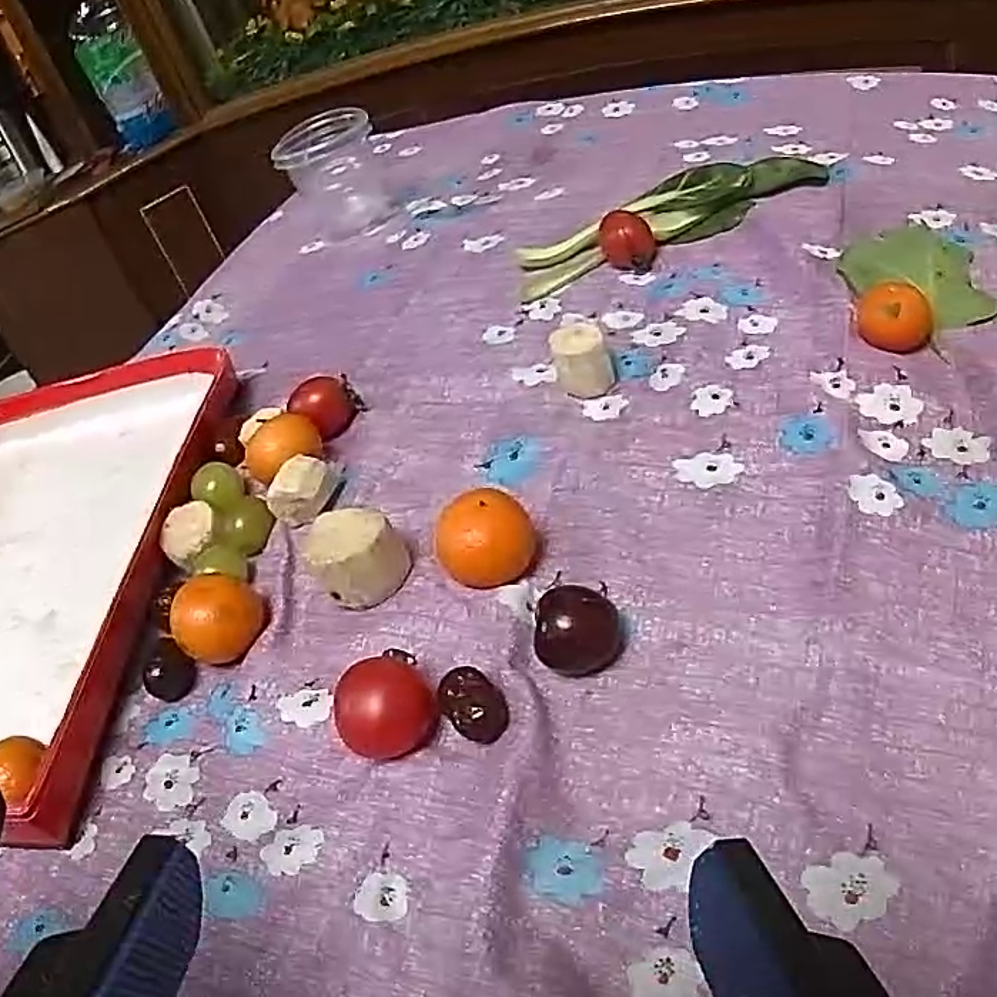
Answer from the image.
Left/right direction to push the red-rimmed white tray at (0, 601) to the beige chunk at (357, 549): right.
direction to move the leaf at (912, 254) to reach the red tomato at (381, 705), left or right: left
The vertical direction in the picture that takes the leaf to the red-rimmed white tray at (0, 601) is down.
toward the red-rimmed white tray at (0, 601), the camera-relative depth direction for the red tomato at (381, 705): farther
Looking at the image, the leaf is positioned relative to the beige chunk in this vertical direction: up.
